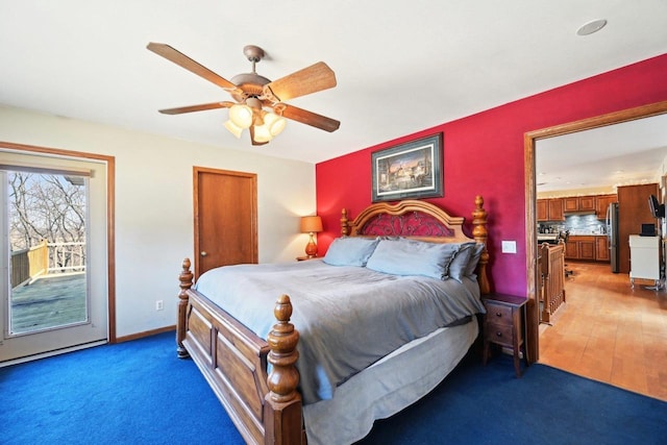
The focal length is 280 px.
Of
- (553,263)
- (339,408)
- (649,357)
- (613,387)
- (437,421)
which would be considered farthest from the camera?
(553,263)

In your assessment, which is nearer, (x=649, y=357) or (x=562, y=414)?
(x=562, y=414)

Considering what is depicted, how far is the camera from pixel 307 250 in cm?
470

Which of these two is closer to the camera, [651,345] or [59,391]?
[59,391]

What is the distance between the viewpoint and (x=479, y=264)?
274cm

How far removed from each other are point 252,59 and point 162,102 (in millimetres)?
1250

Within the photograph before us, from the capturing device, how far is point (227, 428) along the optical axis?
5.89 ft

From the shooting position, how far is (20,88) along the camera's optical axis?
2.30m

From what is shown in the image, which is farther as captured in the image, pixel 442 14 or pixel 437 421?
pixel 437 421

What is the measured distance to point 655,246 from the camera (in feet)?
17.1

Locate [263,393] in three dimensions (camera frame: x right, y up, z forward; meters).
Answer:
(-0.36, -0.88, 1.44)

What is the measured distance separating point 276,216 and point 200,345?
2.48 metres

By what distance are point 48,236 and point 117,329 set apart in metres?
1.24

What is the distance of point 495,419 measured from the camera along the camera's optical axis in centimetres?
185

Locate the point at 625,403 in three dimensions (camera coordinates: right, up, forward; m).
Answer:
(2.09, -1.29, 1.98)

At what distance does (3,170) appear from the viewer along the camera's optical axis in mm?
2693

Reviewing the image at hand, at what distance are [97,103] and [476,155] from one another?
3.76 m

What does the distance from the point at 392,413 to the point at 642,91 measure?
2.89 meters

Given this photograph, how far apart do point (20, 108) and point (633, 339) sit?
22.0 ft

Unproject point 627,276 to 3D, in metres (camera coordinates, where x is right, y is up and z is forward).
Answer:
(6.79, -1.25, 6.41)

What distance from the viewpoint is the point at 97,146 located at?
3.09m

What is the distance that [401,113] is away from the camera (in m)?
2.91

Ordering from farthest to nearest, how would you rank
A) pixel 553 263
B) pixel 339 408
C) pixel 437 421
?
pixel 553 263 > pixel 437 421 > pixel 339 408
